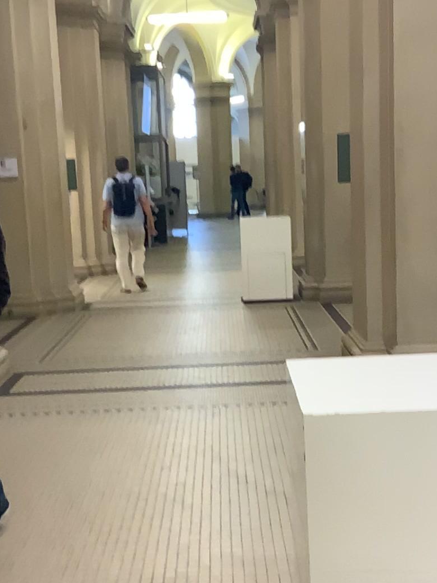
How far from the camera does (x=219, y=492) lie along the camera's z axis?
4282mm

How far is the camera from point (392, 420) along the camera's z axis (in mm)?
2024

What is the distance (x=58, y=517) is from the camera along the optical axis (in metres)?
4.05

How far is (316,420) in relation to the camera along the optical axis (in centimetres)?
206

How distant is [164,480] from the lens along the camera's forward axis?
4480mm

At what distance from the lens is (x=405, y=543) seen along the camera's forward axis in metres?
2.06
